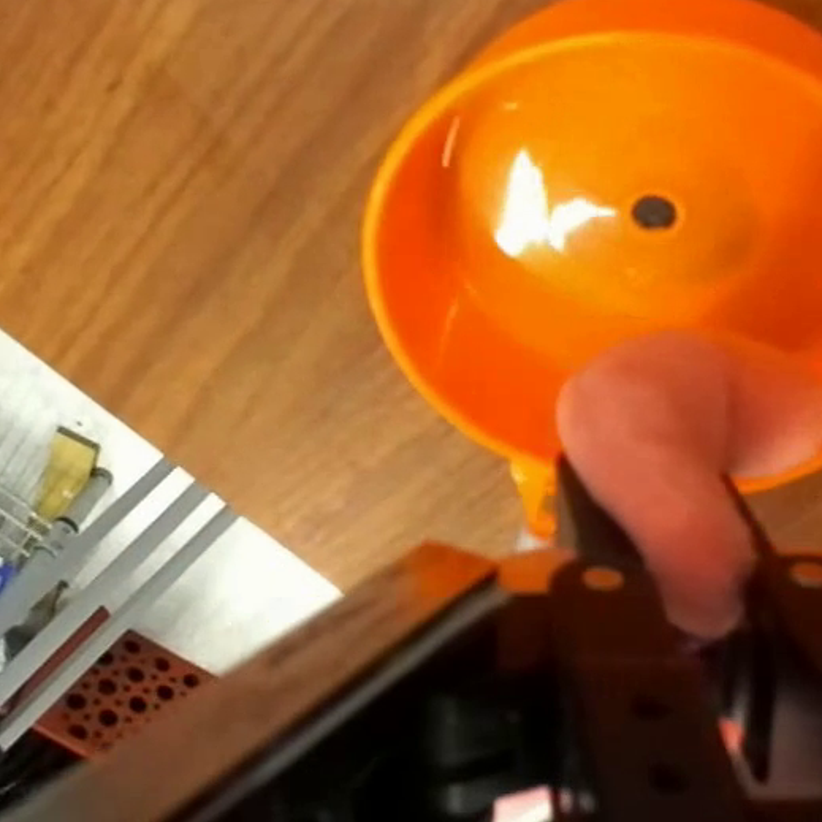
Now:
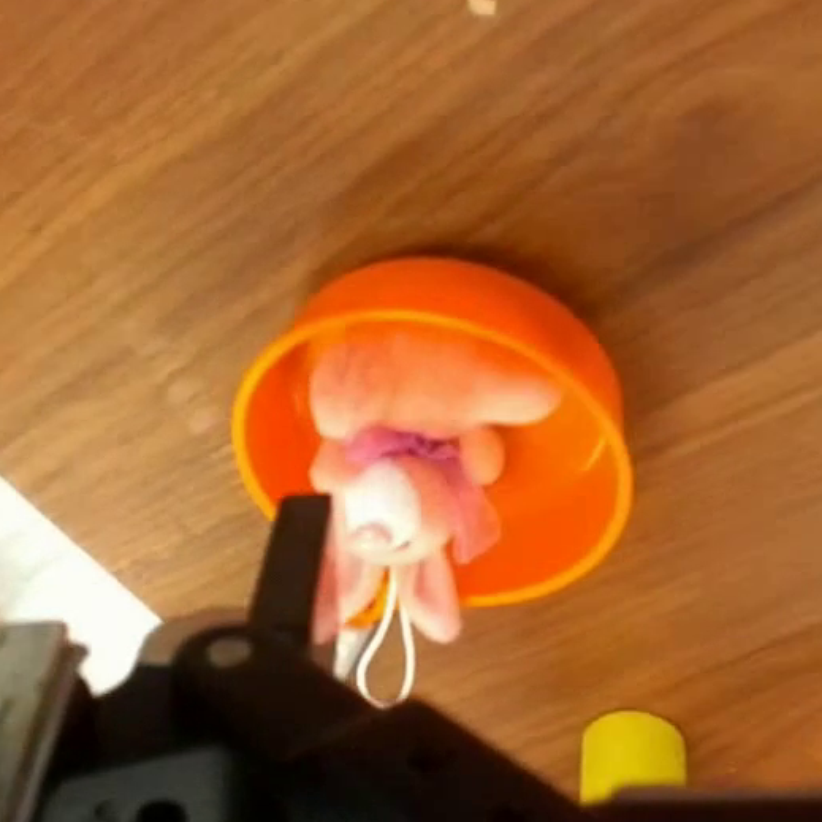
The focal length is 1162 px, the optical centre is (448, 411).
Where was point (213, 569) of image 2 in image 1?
[399, 514]
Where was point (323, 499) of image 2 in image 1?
moved
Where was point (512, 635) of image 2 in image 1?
hidden
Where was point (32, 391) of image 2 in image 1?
[150, 310]
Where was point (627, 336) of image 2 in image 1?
out of view
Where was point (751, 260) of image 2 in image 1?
out of view
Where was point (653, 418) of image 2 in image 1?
out of view
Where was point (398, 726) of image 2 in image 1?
on the gripper
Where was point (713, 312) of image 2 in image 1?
out of view
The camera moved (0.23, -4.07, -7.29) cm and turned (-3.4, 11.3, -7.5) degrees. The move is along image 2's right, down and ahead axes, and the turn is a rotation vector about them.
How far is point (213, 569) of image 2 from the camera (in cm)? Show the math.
Match in image 1: (399, 514)
Lens distortion: small
Without the rotation = (399, 514) rotated by (3.4, -11.3, 7.5) degrees = (157, 424)
Shift in y = 424 - 569 = -145 px
Pixels from centre = 424 - 411 = 13 px
Depth = (focal length * move down - pixels from centre * move ahead) / shift = (1162 * (-4.07) - 13 * (-7.29)) / (-145) = (-4729.34 - (-94.77)) / (-145) = -4634.57 / (-145) = 32.0 cm
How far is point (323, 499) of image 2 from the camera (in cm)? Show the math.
Match in image 1: it moved, so can't triangulate
Depth by eye ≈ 15.2 cm
